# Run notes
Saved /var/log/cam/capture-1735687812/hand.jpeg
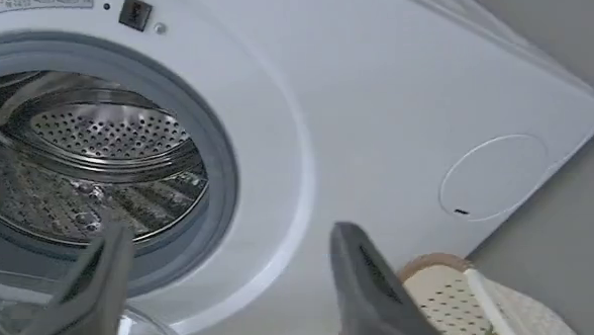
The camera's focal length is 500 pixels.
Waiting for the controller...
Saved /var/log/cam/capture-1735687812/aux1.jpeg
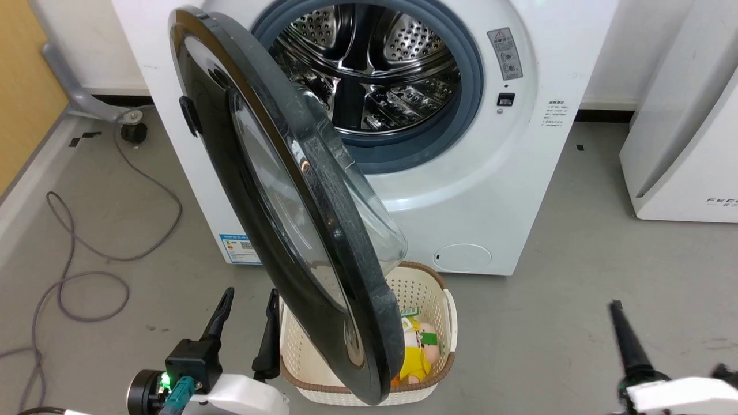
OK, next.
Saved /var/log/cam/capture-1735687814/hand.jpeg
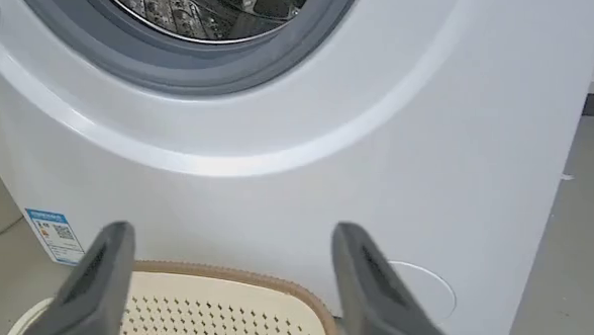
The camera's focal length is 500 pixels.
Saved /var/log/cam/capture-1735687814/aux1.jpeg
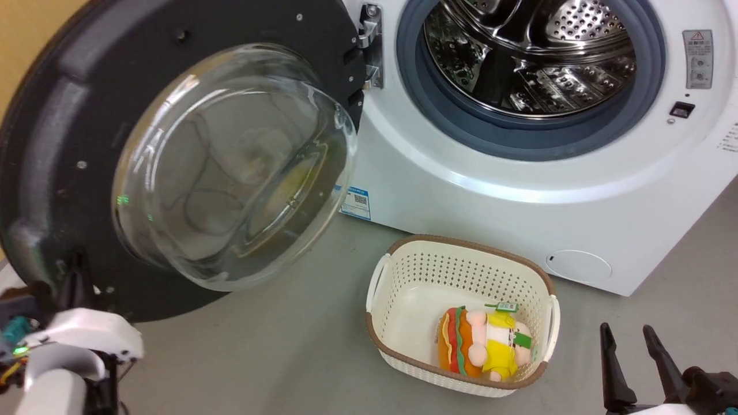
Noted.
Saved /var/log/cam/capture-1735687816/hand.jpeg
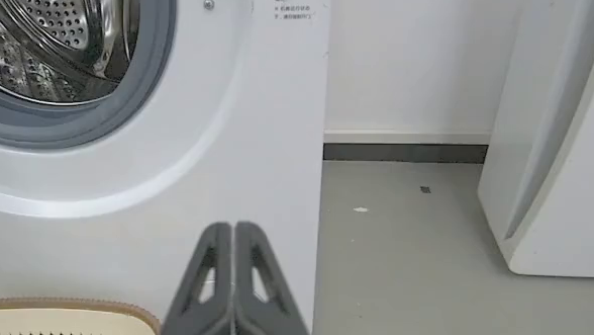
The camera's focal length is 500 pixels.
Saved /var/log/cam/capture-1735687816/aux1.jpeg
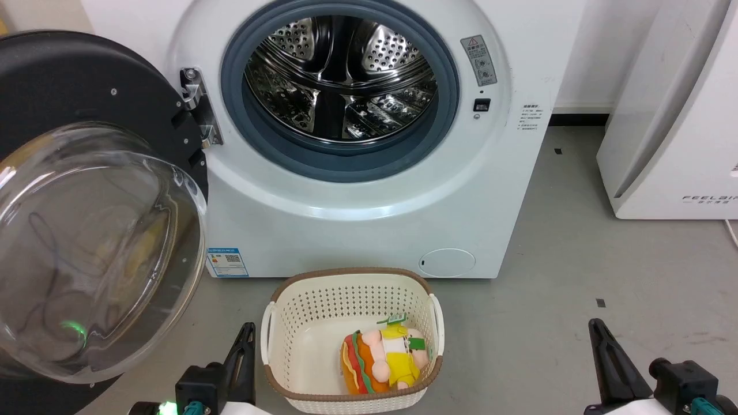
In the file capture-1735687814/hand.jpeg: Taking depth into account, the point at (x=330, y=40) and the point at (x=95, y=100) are 249 mm apart.
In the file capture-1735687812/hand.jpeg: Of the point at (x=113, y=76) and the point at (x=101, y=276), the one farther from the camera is the point at (x=113, y=76).
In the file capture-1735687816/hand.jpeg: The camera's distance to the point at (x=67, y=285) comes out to 588 mm.
